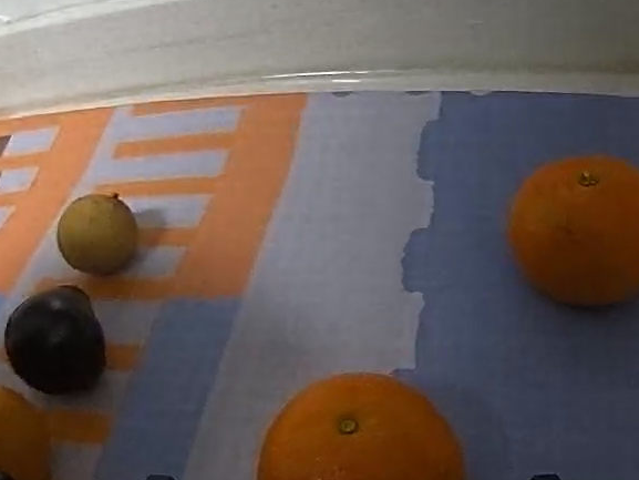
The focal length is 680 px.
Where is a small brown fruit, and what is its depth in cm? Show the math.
Position in the image: (98, 228)
Edge pixels: (97, 194), (97, 274)
Span in pixels = 274 - 194 = 80 px
Actual span: about 2.5 cm
Depth = focal length * actual span / span in pixels = 680 * 2.5 / 80 = 21.2 cm
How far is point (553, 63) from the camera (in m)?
0.257
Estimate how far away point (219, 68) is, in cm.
28.4
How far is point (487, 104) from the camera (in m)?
0.239
